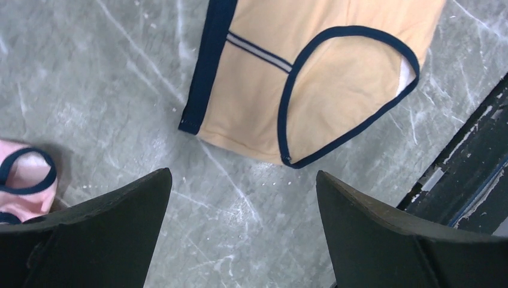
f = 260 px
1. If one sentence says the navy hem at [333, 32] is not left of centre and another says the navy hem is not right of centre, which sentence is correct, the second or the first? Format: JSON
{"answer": "the first"}
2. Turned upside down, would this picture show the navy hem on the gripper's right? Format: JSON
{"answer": "no"}
